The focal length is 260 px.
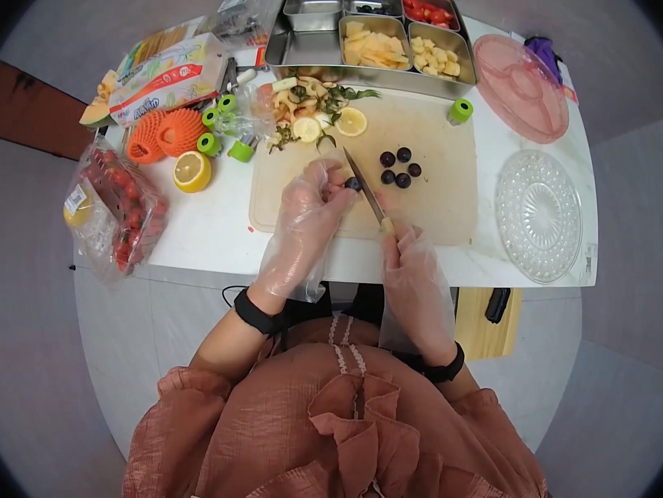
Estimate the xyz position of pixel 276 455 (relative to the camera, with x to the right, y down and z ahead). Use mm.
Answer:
(-45, 164, 151)

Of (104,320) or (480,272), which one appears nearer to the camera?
(480,272)

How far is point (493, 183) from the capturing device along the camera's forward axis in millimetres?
337

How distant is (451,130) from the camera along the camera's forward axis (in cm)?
33.3

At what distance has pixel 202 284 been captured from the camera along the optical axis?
1074 mm

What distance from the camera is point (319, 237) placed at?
28.2 centimetres

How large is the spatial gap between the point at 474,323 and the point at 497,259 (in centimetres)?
38.4

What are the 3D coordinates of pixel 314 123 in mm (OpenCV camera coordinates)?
(-25, -179, 335)

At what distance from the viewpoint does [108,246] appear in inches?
10.74

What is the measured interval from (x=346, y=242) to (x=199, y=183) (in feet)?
0.752

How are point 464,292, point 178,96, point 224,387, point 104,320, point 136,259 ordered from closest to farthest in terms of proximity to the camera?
point 224,387 → point 178,96 → point 136,259 → point 464,292 → point 104,320

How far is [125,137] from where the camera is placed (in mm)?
344

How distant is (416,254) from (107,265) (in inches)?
16.74

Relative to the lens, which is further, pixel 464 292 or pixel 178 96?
pixel 464 292

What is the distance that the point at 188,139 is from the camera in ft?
0.996

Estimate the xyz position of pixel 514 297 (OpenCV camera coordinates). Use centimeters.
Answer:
(55.3, 14.2, 61.6)

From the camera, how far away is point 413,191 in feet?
1.117

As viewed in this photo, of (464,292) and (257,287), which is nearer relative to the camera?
(257,287)

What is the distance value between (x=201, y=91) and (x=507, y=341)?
974mm

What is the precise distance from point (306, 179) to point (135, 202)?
11.23 inches

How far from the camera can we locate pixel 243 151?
1.101ft

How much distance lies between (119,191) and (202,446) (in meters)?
0.339

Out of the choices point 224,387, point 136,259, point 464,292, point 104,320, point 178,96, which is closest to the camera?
point 224,387
